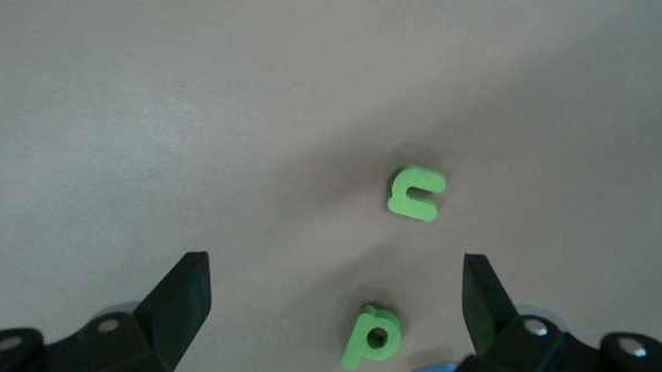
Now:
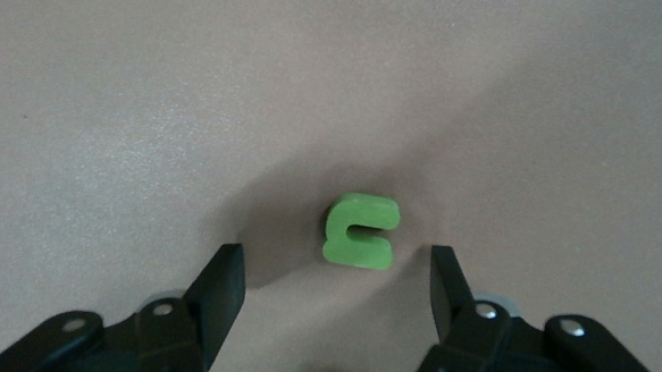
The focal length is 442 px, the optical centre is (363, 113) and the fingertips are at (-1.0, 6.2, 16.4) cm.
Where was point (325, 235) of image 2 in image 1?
[390, 192]
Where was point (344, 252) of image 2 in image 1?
[402, 205]
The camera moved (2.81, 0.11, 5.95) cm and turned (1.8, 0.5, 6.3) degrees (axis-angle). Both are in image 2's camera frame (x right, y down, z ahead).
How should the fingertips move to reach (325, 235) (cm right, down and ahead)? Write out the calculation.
Same point in image 1: (390, 192)
Lens distortion: small
Without the rotation = (390, 192) rotated by (-1.8, -0.5, -6.3) degrees = (396, 203)
Disparity in x = 396 - 325 = 71 px
Pixels from centre = 396 - 363 = 33 px
Depth = (focal length * move right - pixels from centre * move ahead) / disparity = (442 * 2.81 - 33 * 5.95) / 71 = (1242.02 - 196.35) / 71 = 1045.67 / 71 = 14.7 cm
Right of the camera = (x - centre x) * depth / focal length = (325 - 363) * 14.7 / 442 = -1.3 cm
Down from the camera = (y - centre y) * depth / focal length = (235 - 113) * 14.7 / 442 = 4.1 cm
From the fingertips = (right, down, depth) - fingertips = (-1.3, 4.1, 14.7) - (-1.0, 6.2, 16.4) = (-0.3, -2.1, -1.7) cm
Is that point where the fingertips would close? no
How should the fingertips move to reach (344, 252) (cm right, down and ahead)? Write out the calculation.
Same point in image 1: (402, 205)
Lens distortion: small
Without the rotation = (402, 205) rotated by (-1.8, -0.5, -6.3) degrees = (409, 215)
Disparity in x = 409 - 344 = 65 px
Pixels from centre = 409 - 363 = 46 px
Depth = (focal length * move right - pixels from centre * move ahead) / disparity = (442 * 2.81 - 46 * 5.95) / 65 = (1242.02 - 273.7) / 65 = 968.32 / 65 = 14.9 cm
Right of the camera = (x - centre x) * depth / focal length = (344 - 363) * 14.9 / 442 = -0.6 cm
Down from the camera = (y - centre y) * depth / focal length = (252 - 113) * 14.9 / 442 = 4.7 cm
From the fingertips = (right, down, depth) - fingertips = (-0.6, 4.7, 14.9) - (-1.0, 6.2, 16.4) = (0.4, -1.5, -1.5) cm
Is that point where the fingertips would close? maybe
